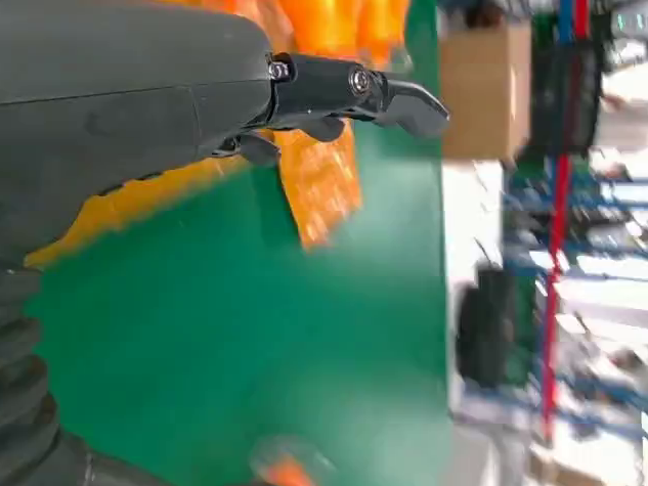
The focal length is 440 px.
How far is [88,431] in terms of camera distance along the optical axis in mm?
260

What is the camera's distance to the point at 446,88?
2.288ft

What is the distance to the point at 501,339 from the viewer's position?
0.931 m

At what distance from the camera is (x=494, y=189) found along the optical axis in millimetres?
1023

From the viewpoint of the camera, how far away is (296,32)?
0.382 m

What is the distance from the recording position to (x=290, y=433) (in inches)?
17.02
